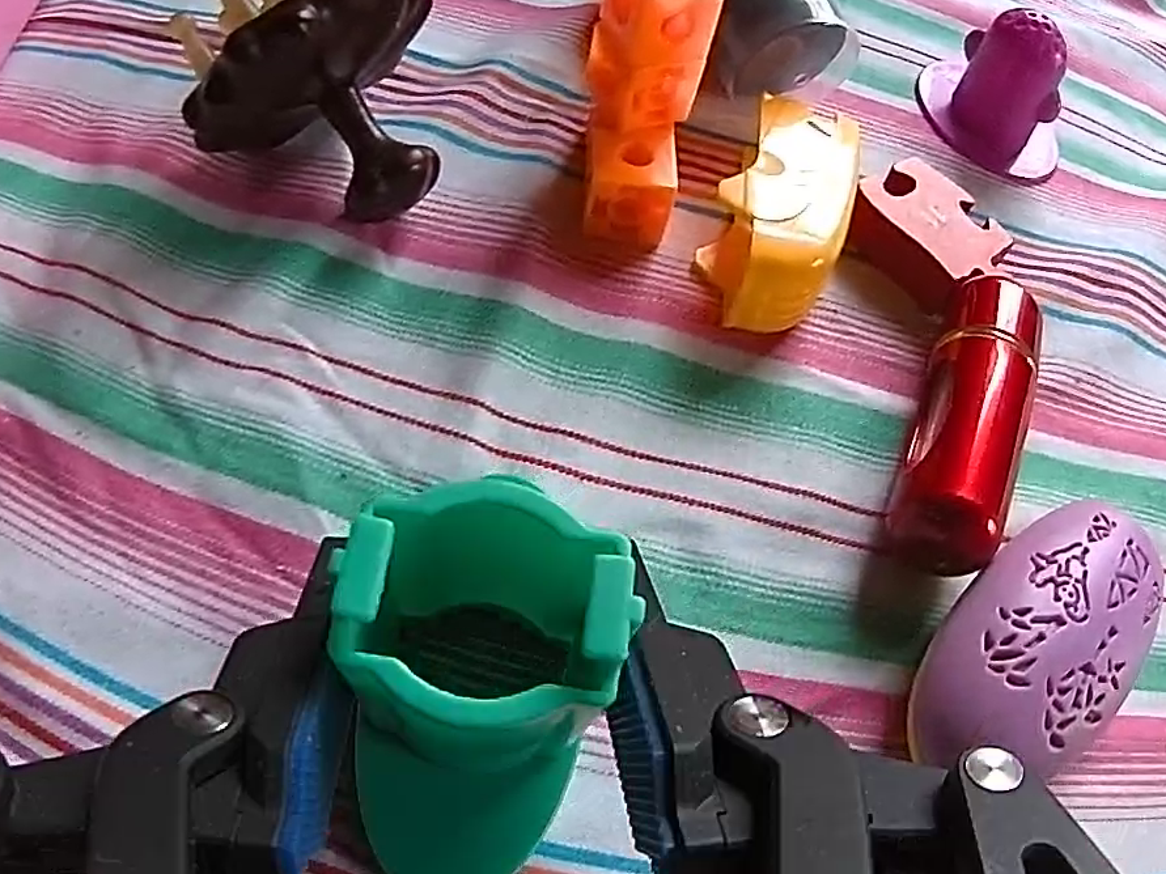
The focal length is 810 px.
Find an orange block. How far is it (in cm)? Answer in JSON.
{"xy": [628, 187], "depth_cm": 17.2}
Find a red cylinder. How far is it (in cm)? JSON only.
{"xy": [949, 506], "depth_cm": 12.8}
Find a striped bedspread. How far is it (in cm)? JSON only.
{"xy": [141, 376], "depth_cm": 15.9}
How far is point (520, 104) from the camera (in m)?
0.209
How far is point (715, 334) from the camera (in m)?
0.172
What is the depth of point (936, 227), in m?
0.175
